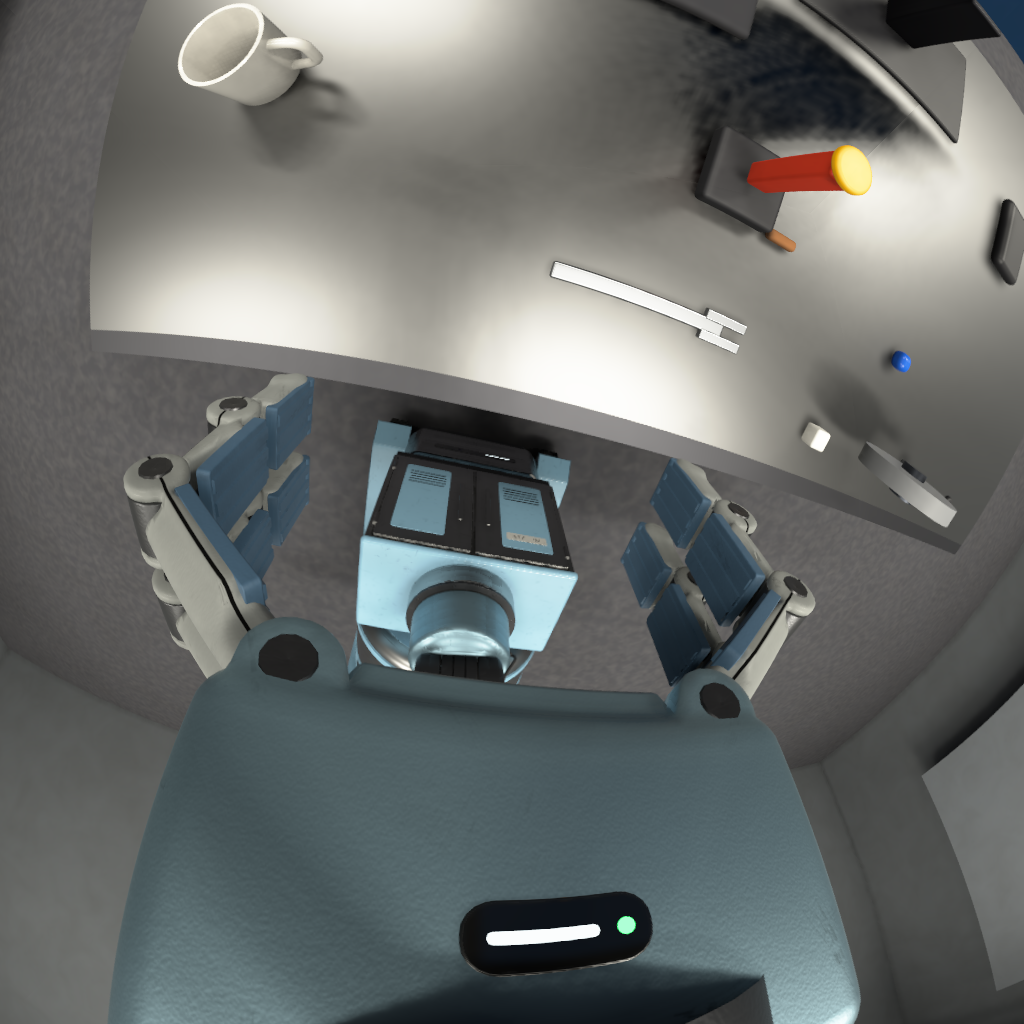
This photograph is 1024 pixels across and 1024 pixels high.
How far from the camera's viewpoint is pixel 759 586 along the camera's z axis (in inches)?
3.89

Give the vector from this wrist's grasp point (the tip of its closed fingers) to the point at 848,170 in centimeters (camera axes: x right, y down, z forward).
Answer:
(24.7, -22.9, 3.1)

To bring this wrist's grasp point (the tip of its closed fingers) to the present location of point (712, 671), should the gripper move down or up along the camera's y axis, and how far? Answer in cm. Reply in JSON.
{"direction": "down", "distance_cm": 3.8}

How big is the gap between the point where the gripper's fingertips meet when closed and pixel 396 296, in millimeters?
336

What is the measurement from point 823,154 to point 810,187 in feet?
0.13

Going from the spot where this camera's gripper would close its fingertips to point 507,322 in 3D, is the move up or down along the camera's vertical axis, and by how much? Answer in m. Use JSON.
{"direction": "up", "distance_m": 0.179}

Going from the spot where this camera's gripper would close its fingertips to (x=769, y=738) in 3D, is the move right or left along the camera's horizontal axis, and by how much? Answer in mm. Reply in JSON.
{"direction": "right", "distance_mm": 48}

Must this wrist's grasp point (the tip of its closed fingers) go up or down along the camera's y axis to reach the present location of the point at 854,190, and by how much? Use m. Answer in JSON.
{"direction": "up", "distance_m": 0.218}

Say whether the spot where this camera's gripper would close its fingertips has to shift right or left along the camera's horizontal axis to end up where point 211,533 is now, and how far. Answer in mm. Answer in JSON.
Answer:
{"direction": "left", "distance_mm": 40}

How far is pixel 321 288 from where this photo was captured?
38.1 centimetres

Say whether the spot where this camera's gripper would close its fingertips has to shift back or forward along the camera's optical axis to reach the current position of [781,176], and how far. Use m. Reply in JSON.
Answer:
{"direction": "forward", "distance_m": 0.099}

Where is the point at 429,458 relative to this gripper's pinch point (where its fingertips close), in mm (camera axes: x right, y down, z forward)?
(-189, -117, 898)

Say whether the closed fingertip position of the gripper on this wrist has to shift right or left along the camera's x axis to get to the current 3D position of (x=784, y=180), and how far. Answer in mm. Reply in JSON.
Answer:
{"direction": "right", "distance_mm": 239}

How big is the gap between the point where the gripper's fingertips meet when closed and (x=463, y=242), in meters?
0.33

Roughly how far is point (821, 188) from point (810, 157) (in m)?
0.03

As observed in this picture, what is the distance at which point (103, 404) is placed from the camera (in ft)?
3.55

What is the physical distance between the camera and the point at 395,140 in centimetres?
30.3

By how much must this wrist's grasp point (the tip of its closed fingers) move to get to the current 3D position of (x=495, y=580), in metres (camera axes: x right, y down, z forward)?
(-0.020, 0.131, 0.618)

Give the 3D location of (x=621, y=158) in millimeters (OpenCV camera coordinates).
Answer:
(106, -342, 323)

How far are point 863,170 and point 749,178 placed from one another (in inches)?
5.37
